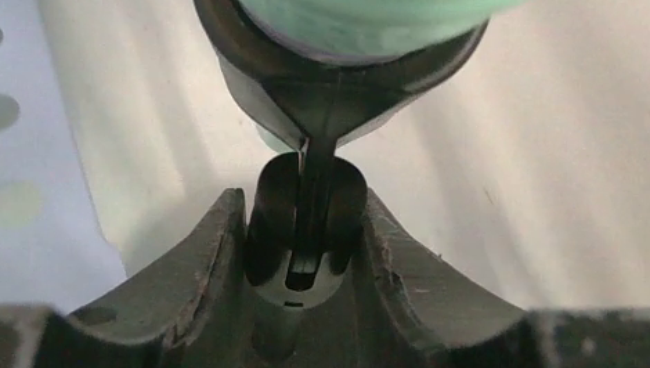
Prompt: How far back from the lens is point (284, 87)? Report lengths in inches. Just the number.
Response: 3.8

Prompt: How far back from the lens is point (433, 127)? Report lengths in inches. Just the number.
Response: 13.4

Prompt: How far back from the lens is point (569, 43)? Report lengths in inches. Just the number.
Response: 15.6

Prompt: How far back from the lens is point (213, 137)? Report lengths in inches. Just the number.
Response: 11.7

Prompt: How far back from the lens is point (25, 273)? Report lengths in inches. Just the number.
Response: 7.6

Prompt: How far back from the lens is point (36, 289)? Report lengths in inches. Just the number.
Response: 7.5

